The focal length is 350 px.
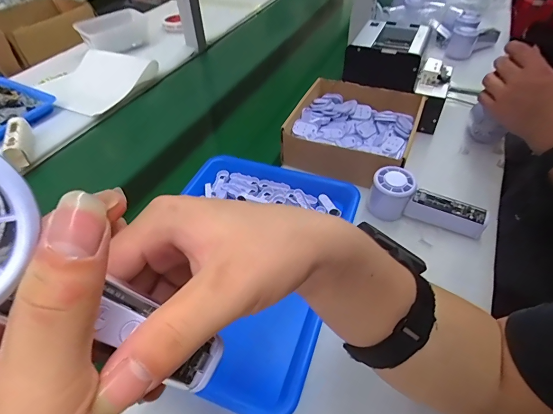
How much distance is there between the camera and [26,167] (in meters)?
0.611

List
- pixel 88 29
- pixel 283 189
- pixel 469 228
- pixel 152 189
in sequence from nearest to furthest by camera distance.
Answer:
pixel 469 228
pixel 283 189
pixel 88 29
pixel 152 189

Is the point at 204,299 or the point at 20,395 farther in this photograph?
the point at 204,299

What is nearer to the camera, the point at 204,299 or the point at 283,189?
the point at 204,299

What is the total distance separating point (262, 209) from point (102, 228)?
94 millimetres

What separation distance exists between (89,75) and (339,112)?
0.643 meters

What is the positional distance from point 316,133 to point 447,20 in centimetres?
58.5

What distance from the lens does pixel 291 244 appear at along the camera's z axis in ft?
0.577

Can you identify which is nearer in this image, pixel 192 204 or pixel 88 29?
pixel 192 204

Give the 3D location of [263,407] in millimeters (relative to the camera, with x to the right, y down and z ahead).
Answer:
(-12, 187, 322)

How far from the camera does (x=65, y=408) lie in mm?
107

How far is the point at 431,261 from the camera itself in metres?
0.455

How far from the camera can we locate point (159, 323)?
0.134m

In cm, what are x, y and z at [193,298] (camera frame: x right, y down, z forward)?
(-3.4, 3.7, 14.0)

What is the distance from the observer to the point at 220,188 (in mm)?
548

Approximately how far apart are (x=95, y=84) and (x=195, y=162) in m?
0.413

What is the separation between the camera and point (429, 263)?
1.493ft

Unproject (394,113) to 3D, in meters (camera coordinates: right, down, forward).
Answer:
(0.207, -0.164, 0.608)

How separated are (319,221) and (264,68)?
1.193 m

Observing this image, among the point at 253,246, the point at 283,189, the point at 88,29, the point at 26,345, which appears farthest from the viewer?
the point at 88,29

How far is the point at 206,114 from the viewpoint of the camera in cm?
111.4

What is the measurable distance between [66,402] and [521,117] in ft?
1.905

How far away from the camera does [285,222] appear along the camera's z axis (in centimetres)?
18.6
